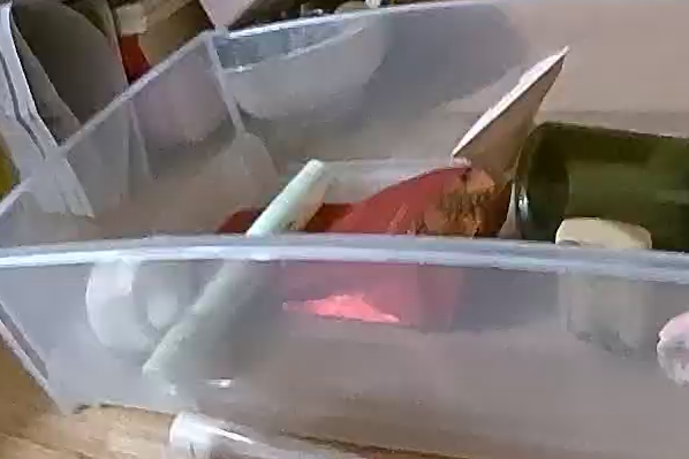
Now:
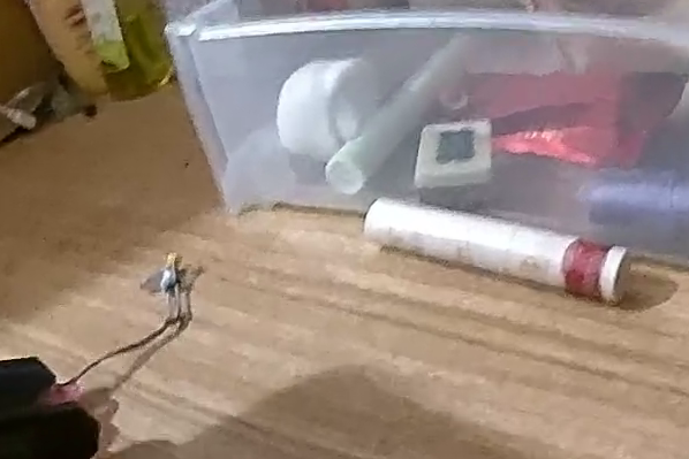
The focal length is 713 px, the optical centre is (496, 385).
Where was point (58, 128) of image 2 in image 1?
out of view
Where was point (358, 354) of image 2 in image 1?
out of view
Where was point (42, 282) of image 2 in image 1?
out of view
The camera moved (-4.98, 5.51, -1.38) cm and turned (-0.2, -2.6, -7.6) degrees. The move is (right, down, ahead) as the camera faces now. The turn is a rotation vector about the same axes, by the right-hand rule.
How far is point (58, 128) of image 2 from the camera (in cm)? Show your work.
Match in image 1: out of view, so can't triangulate
Estimated depth ~ 36.7 cm
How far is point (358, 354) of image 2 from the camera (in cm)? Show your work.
Match in image 1: out of view, so can't triangulate
Estimated depth ~ 19.2 cm
